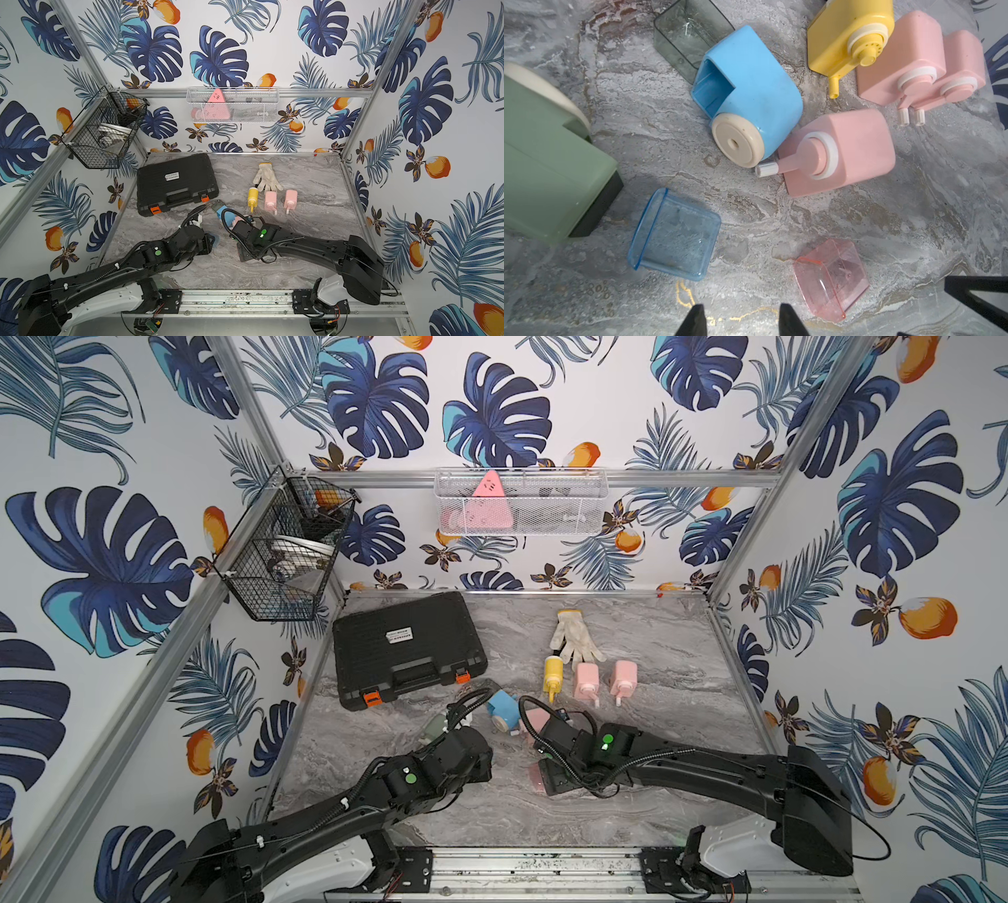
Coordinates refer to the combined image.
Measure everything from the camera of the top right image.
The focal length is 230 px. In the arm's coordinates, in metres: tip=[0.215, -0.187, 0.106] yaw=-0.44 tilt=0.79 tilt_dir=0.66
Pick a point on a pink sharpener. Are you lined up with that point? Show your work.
Pink sharpener: at (844, 153)
Going straight down, the gripper lands at: (693, 282)
Error right in the picture: about 0.087 m
Error up in the picture: about 0.088 m
Picture right, in the arm's axes = (cos(yaw), sin(yaw)) = (cos(-0.44), sin(-0.44)) = (0.905, -0.426)
Picture up, in the arm's axes = (-sin(yaw), cos(yaw)) = (0.426, 0.905)
Move = error right * picture right + error up * picture up = 0.087 * (0.905, -0.426) + 0.088 * (0.426, 0.905) = (0.116, 0.043) m
Target = tip + move = (0.215, -0.187) + (0.116, 0.043) = (0.331, -0.144) m
Distance to move = sqrt(0.116^2 + 0.043^2) = 0.124 m
Lined up (within 0.02 m)? 0.124 >= 0.02, so no
